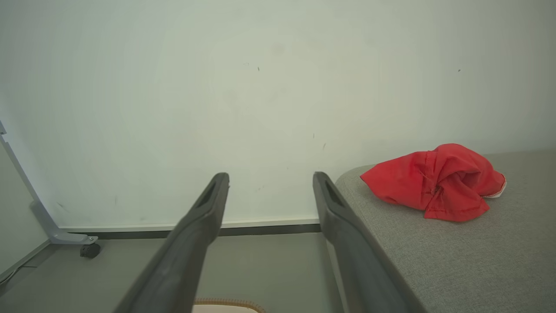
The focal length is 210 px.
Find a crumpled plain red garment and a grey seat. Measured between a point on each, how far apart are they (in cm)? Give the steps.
Crumpled plain red garment: at (434, 180), depth ≈ 31.3 cm
Grey seat: at (456, 252), depth ≈ 26.7 cm
Difference across the image ≈ 9.4 cm
Depth difference = 31.3 - 26.7 = 4.6 cm
Distance = √(difference across the image² + depth difference²) = √(9.4² + 4.6²) = 10.5 cm
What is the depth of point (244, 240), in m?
0.80
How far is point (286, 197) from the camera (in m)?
0.74
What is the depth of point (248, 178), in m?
0.72
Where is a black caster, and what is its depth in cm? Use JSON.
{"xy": [88, 249], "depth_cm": 74.5}
